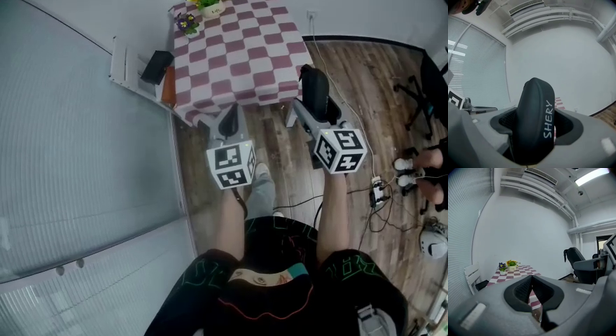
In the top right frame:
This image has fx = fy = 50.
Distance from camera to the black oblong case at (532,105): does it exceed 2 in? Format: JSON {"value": true}
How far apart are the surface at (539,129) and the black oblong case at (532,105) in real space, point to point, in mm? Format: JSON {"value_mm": 42}
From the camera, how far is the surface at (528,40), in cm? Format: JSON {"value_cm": 115.5}
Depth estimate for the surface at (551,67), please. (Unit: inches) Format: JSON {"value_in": 38.2}
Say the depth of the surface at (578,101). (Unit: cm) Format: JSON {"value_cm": 76.0}
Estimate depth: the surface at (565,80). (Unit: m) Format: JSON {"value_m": 0.871}
